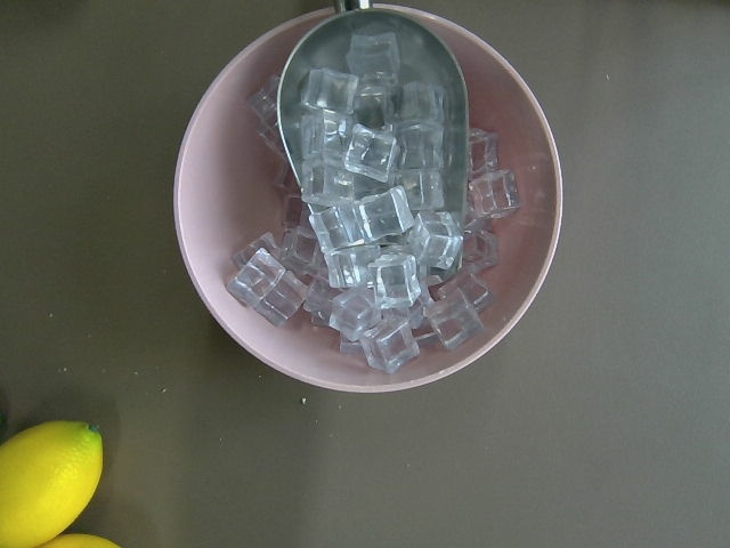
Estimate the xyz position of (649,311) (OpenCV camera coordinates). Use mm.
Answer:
(192, 26, 357)

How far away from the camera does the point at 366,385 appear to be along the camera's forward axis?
0.27 m

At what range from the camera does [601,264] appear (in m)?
0.36

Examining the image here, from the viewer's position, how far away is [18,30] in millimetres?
379

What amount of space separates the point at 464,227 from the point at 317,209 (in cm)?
9.1

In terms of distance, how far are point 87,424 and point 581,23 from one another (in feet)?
1.41

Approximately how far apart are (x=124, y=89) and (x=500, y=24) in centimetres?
26.8

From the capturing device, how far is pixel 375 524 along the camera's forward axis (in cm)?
36.3

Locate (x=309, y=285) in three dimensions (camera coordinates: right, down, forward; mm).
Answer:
(-34, 8, 313)

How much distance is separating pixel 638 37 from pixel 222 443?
0.40 meters

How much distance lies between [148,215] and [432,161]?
21.2 centimetres

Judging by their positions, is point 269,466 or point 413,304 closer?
point 413,304

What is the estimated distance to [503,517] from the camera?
360 mm

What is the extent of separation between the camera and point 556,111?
0.36 meters

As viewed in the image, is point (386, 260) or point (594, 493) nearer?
point (386, 260)

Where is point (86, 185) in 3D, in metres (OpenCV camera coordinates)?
(-0.200, -0.062, 0.376)

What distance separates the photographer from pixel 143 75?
1.230 feet

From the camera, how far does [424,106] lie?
0.28 metres

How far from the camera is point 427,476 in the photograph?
362mm

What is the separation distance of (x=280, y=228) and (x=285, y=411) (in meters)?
0.13
